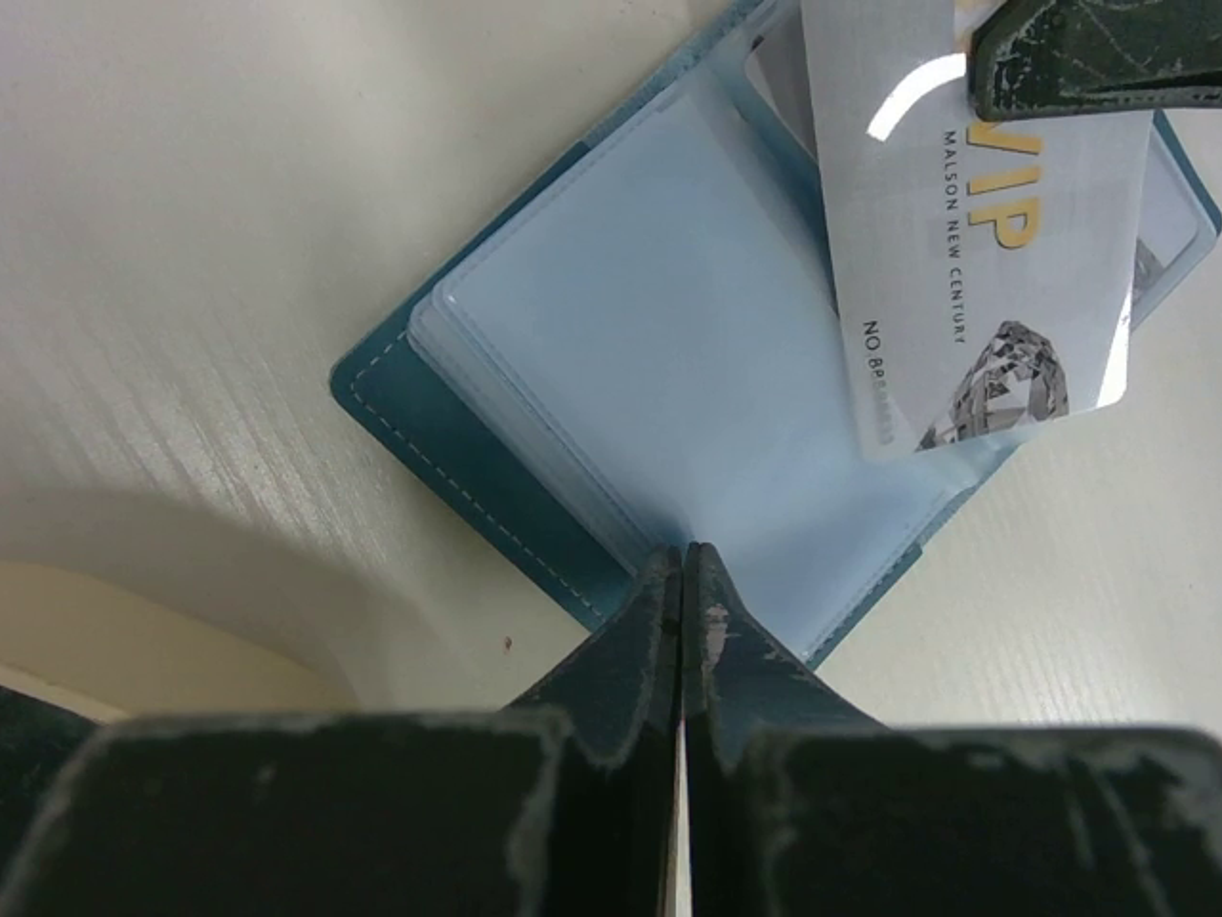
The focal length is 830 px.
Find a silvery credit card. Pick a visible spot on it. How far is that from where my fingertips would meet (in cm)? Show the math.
Where the fingertips would meet: pixel (684, 564), depth ≈ 14.9 cm
Silvery credit card: pixel (970, 287), depth ≈ 14.7 cm
Ahead = object depth - fingertip depth = 14.7 - 14.9 = -0.2 cm
Right of the fingertips ≈ 5.1 cm
Down from the fingertips ≈ -5.0 cm
Straight-line distance = sqrt(ahead^2 + right^2 + down^2) = sqrt((-0.2)^2 + 5.1^2 + (-5.0)^2) = 7.1 cm
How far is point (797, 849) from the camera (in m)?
0.031
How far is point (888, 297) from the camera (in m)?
0.148
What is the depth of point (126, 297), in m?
0.125
